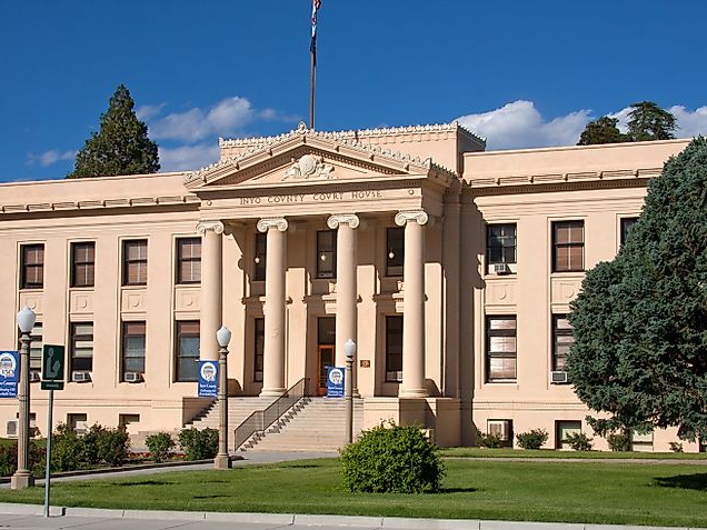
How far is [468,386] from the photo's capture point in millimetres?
42000

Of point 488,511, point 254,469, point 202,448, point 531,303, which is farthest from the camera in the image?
point 531,303

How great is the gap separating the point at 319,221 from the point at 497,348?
7.53m

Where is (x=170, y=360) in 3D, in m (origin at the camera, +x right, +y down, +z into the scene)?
(-6.65, 3.48, 45.88)

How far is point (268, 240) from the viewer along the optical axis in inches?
1674

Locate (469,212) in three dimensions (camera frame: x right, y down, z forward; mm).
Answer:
(3920, -1763, 42405)

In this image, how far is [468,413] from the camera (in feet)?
137

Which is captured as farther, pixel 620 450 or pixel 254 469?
pixel 620 450

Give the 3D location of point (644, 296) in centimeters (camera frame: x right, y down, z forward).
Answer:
(540, 58, 2330)

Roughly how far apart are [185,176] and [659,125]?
32.6 metres

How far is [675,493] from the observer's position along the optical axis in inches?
895

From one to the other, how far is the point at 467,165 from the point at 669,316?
20.4m

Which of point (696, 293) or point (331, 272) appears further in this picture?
point (331, 272)

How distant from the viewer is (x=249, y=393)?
44261 millimetres

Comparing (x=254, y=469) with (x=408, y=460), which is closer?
(x=408, y=460)

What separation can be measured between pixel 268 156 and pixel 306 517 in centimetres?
2470

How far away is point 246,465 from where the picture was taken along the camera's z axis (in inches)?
1253

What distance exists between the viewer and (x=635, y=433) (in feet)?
130

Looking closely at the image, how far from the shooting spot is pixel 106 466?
103 ft

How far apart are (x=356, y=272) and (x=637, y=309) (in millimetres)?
19402

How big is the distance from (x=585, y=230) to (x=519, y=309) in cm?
337

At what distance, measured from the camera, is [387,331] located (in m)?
43.5

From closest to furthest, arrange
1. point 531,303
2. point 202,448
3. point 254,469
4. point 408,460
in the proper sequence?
point 408,460 < point 254,469 < point 202,448 < point 531,303
